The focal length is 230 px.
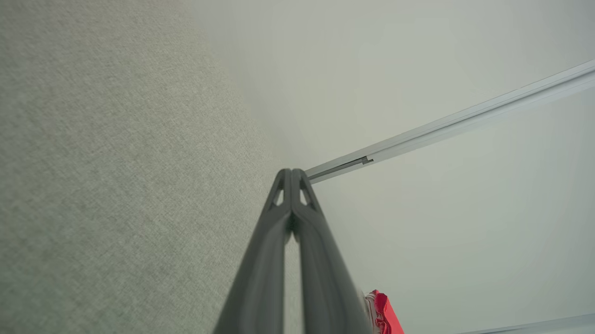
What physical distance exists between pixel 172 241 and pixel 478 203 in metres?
0.902

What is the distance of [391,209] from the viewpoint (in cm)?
80.9

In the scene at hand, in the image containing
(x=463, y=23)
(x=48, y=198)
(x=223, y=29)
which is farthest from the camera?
(x=223, y=29)

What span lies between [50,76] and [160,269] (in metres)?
0.147

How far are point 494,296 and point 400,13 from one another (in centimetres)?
110.0

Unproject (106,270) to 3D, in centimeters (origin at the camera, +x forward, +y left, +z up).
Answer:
(13.0, 11.3, -6.7)

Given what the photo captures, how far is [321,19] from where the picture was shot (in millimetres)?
586

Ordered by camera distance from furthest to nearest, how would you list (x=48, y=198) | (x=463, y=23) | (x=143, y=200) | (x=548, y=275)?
(x=548, y=275) → (x=463, y=23) → (x=143, y=200) → (x=48, y=198)

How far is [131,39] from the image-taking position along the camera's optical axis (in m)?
0.211

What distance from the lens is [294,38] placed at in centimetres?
61.6

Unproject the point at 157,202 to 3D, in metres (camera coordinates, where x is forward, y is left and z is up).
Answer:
(0.172, 0.107, -0.033)

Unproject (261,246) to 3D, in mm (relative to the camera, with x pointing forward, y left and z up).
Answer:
(66, 10, -26)

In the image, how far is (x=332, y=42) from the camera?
606 mm

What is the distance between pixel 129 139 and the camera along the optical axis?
0.561ft

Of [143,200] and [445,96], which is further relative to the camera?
[445,96]

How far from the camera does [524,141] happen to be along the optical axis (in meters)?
0.632

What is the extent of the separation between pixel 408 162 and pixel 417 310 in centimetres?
77.0

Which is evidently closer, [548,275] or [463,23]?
[463,23]

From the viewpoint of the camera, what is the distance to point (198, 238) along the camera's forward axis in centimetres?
19.2

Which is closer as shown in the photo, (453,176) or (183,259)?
(183,259)

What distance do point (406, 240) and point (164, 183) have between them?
0.897 m

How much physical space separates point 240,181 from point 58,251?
174 millimetres

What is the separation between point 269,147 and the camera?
0.396 m
